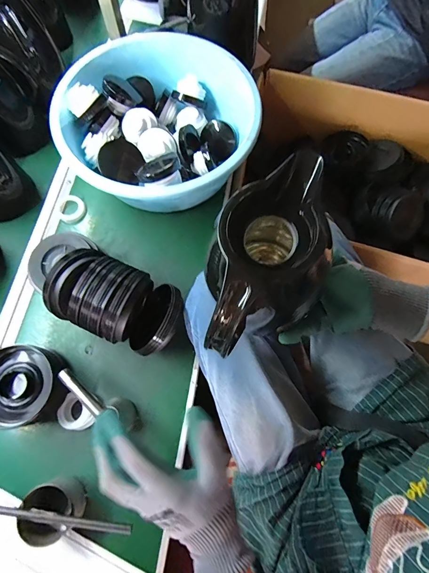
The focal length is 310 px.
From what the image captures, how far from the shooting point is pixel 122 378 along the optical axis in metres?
0.55

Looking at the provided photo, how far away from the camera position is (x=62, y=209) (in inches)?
24.94

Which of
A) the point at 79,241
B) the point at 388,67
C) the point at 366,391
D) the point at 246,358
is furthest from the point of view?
the point at 388,67

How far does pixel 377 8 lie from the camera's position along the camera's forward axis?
3.304 ft

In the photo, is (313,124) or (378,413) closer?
(378,413)

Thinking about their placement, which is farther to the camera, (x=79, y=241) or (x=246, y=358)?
(x=79, y=241)

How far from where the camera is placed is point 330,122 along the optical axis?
823 mm

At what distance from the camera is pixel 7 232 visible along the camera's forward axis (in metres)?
0.64

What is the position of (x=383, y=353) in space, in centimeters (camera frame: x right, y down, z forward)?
(25.4, 10.0, 46.3)

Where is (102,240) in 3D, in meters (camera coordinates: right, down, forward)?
(-0.223, -0.093, 0.613)

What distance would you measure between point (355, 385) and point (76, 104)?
0.69 m

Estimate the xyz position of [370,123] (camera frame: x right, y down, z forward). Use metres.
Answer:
(0.404, -0.423, 0.795)

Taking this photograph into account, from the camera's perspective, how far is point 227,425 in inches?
17.82

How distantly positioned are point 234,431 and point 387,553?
0.22m

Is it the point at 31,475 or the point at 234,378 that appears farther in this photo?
the point at 31,475

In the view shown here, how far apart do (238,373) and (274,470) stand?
0.448ft

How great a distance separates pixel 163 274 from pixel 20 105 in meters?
0.45

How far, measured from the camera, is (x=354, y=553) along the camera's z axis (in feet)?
1.12

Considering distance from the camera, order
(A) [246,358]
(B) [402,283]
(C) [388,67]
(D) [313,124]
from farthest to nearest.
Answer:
(C) [388,67] → (D) [313,124] → (A) [246,358] → (B) [402,283]

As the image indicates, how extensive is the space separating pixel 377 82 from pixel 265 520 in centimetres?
128.9

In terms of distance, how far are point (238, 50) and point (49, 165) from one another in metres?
0.50

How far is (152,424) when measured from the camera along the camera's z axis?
0.51 metres

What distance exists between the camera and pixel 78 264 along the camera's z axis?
48.9cm
